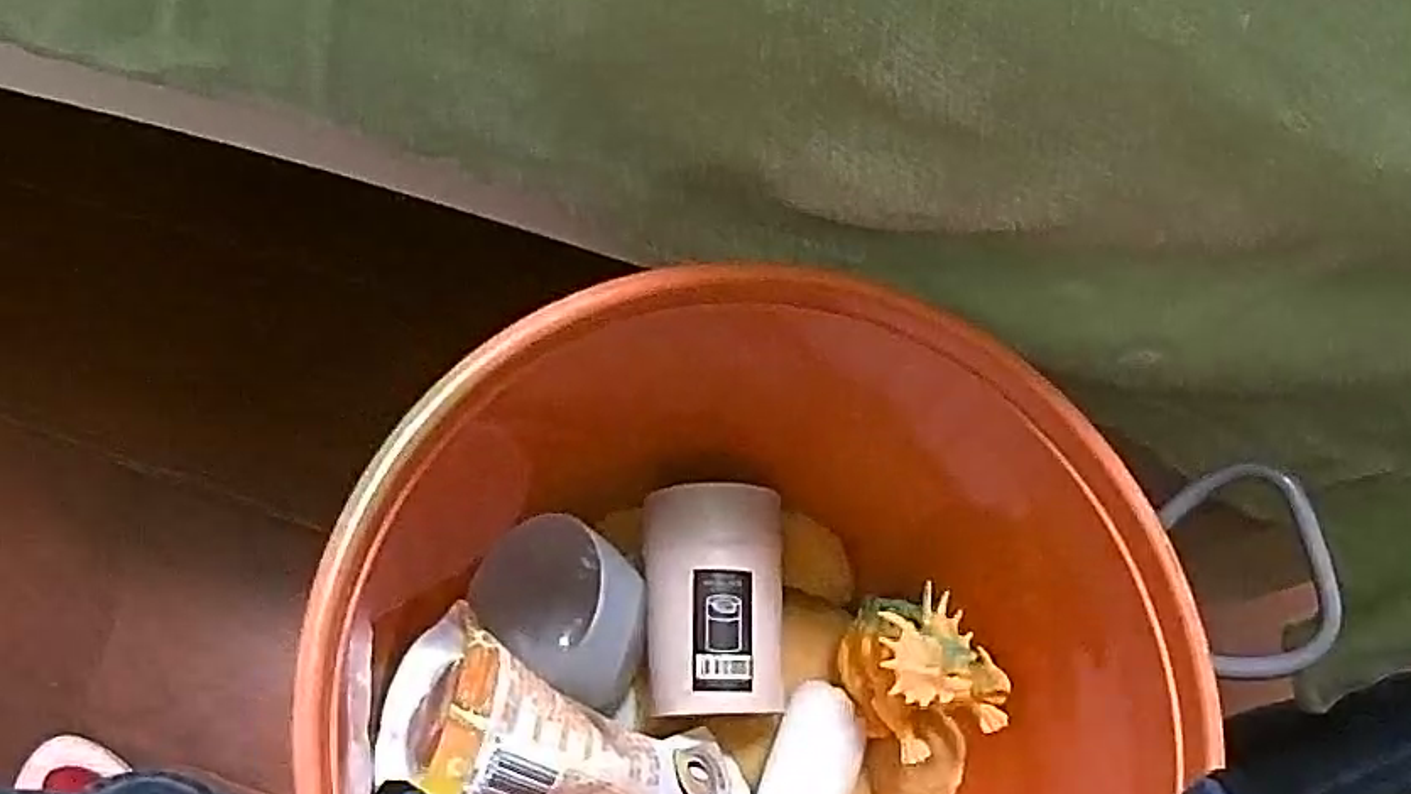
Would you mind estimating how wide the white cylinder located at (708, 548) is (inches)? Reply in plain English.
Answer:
Something like 1.7 inches.
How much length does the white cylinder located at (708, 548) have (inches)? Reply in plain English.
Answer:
3.0 inches, roughly.
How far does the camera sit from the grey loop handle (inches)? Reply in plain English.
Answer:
11.4 inches from the camera.
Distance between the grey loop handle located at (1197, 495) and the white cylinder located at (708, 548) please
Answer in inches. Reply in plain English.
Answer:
They're about 6.1 inches apart.
